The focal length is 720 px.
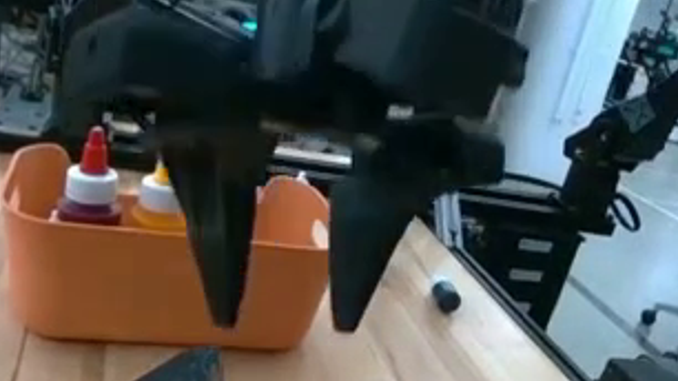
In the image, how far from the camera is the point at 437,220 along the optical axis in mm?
755

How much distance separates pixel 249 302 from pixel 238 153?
0.205 m

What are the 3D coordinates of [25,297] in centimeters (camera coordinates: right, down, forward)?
(-18.3, 6.3, 41.7)

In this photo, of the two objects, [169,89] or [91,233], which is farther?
[91,233]

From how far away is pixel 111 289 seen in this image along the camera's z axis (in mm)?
416

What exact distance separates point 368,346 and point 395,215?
23.5cm

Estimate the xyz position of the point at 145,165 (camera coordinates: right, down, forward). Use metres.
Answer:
(-0.200, -0.025, 0.751)

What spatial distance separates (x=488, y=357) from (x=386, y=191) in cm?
27.6

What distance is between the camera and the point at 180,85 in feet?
0.792

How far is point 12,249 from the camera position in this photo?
405 mm

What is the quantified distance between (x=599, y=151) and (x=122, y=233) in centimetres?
71.9

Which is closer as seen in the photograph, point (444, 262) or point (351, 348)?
point (351, 348)

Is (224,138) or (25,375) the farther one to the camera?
(25,375)

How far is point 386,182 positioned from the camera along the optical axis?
291mm

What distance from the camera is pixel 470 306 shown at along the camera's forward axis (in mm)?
594

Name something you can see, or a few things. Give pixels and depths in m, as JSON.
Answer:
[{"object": "orange tray", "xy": [165, 280], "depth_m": 0.422}]

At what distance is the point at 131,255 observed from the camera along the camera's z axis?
0.409 m

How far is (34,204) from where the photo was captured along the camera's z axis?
18.56 inches
